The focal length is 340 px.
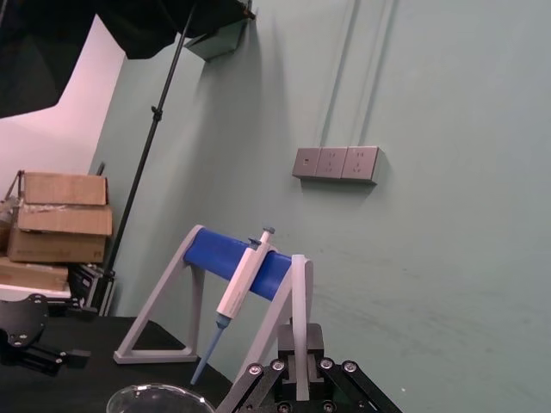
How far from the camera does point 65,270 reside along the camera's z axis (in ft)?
5.526

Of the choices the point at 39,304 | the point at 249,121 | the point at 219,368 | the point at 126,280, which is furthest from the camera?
the point at 126,280

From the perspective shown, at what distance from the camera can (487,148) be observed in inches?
27.44

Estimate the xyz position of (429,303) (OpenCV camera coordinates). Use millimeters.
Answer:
(312, 190, 701)

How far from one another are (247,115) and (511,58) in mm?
851

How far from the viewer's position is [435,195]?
0.746 metres

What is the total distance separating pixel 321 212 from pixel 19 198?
1580 millimetres

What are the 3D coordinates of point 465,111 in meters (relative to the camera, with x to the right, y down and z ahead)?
(0.413, -0.223, 0.745)

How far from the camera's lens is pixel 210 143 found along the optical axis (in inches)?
56.38

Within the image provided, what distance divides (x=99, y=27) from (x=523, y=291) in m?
2.932

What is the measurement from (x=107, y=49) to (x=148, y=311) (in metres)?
2.551

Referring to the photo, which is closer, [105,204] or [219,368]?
[219,368]

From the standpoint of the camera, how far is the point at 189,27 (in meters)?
1.252

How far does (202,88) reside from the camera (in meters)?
1.599

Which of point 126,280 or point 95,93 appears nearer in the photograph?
point 126,280

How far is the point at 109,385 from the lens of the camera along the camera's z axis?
522mm

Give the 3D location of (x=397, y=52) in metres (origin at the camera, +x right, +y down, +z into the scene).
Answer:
(0.317, -0.427, 0.902)

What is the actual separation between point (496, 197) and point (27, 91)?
4.504ft

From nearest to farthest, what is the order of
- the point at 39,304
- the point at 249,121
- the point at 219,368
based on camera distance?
the point at 39,304
the point at 219,368
the point at 249,121

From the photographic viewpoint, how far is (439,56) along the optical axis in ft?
2.682

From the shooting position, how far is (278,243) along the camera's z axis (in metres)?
1.028

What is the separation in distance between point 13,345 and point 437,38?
1.000 meters

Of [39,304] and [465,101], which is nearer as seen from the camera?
[39,304]
